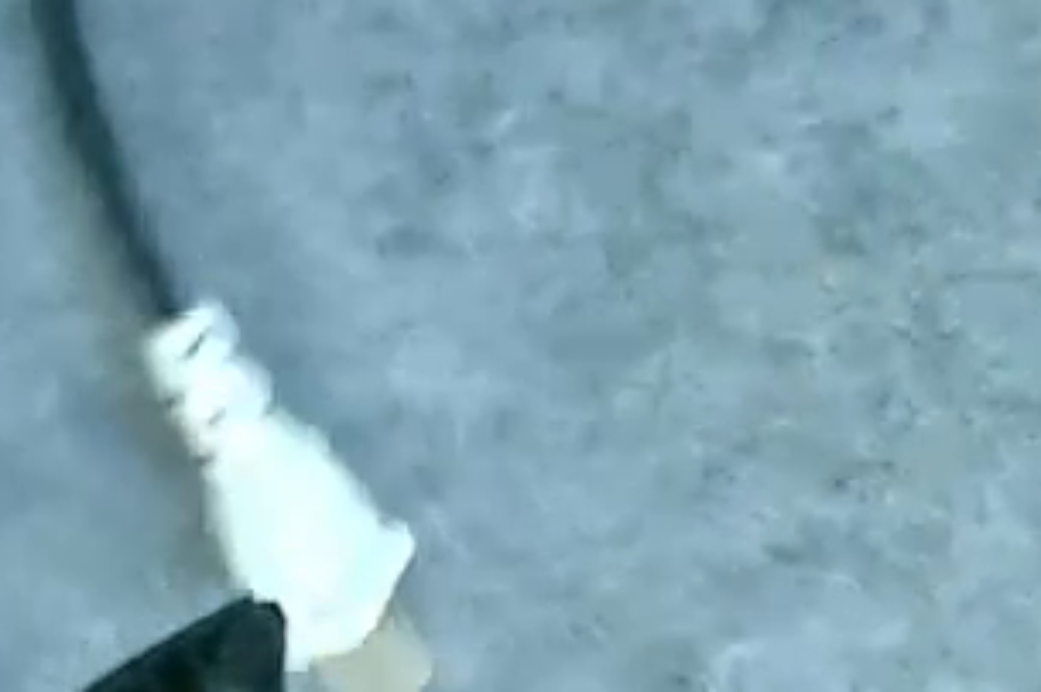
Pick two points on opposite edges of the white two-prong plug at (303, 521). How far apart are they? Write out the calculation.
Actual span ≈ 1.7 cm
Edges: (231, 567), (358, 487)
Span in pixels = √((358 − 231)² + (567 − 487)²) = 150 px
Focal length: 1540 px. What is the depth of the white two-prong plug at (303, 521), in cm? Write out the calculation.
Distance = focal length × actual span ÷ span in pixels = 1540 × 1.7 ÷ 150 = 17.5 cm
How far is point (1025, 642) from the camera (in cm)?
18.6
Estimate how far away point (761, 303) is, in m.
0.17
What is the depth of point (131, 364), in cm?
17.1
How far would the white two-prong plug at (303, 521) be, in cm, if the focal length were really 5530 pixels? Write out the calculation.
Distance = focal length × actual span ÷ span in pixels = 5530 × 1.7 ÷ 150 = 62.7 cm
